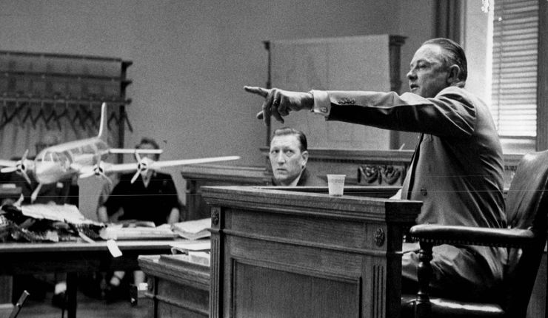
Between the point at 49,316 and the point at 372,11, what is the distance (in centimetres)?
507

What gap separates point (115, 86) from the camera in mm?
8992

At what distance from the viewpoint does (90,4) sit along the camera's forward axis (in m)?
9.18

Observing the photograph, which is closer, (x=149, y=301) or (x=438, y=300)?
(x=438, y=300)

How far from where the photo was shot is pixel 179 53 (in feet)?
31.0

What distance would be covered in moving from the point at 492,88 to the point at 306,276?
502 cm

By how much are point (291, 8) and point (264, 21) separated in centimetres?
35

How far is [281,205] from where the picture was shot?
2531 mm

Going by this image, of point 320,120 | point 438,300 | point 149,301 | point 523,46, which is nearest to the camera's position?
point 438,300

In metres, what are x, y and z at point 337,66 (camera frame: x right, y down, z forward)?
(0.60, -0.88, 8.38)

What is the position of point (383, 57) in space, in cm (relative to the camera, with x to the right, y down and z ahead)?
(100, -93, 807)

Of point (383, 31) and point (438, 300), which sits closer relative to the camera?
point (438, 300)

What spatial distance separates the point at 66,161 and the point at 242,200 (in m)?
4.04

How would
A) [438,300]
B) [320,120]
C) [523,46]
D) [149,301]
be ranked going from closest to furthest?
[438,300]
[149,301]
[523,46]
[320,120]

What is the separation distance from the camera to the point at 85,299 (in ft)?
24.3

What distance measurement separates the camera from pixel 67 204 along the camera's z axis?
464 cm

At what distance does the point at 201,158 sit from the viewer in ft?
29.6

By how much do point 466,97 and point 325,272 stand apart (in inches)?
31.5

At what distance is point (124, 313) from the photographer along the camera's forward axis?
22.1 ft

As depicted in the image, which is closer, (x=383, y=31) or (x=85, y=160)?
(x=85, y=160)

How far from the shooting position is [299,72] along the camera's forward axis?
846cm

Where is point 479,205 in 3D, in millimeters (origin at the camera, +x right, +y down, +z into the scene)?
(671, 151, 2875)

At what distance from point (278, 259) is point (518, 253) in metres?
0.82
